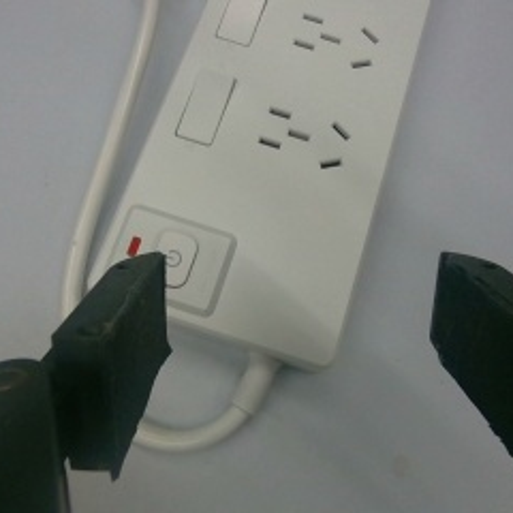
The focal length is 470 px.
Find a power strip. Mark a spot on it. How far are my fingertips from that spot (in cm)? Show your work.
Where the fingertips would meet: pixel (294, 283), depth ≈ 11.2 cm
Power strip: pixel (251, 197), depth ≈ 16.1 cm
Forward = object depth - fingertip depth = 16.1 - 11.2 = 4.9 cm
Right of the fingertips ≈ -1.1 cm
Down from the fingertips ≈ -2.7 cm
Total distance = sqrt(forward^2 + right^2 + down^2) = sqrt(4.9^2 + (-1.1)^2 + (-2.7)^2) = 5.7 cm
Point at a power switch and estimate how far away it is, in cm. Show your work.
Position in the image: (178, 244)
Opposite edges: (178, 231), (178, 287)
Size in pixels = 287 - 231 = 56 px
Actual size ≈ 1.8 cm
Depth = focal length * actual size / size in pixels = 470 * 1.8 / 56 = 15.1 cm
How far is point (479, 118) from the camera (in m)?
0.20
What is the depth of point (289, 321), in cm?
15.2
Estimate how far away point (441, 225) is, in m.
0.19
